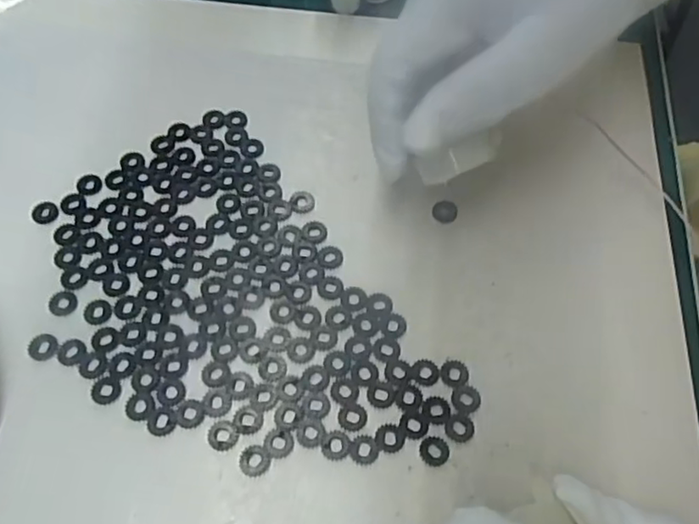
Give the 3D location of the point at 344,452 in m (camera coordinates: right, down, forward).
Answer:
(-0.002, 0.068, 0.221)

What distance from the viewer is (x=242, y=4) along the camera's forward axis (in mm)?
331

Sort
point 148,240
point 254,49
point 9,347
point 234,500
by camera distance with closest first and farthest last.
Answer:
point 234,500
point 9,347
point 148,240
point 254,49

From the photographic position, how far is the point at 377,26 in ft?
1.066

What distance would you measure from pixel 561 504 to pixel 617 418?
0.050 m

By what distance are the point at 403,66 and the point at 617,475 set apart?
0.547ft

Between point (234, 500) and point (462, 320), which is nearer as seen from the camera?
point (234, 500)

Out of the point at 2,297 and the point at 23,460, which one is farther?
the point at 2,297

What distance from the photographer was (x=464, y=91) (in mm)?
223

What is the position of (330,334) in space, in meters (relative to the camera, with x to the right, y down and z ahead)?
(-0.007, 0.028, 0.243)

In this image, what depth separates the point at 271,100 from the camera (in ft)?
0.988

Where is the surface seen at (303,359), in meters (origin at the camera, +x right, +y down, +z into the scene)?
(-0.018, 0.037, 0.238)

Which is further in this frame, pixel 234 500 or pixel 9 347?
pixel 9 347

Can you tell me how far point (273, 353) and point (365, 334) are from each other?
36mm

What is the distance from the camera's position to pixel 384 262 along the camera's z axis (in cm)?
25.9

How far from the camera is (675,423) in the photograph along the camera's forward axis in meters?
0.229

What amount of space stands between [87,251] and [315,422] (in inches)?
4.71

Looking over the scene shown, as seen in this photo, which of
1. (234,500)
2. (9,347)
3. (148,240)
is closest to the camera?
(234,500)

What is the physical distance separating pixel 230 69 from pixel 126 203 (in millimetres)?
90

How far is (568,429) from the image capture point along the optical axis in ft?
0.742

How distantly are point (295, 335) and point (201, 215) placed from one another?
2.73 inches

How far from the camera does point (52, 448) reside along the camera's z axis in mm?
219

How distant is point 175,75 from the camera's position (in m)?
0.307
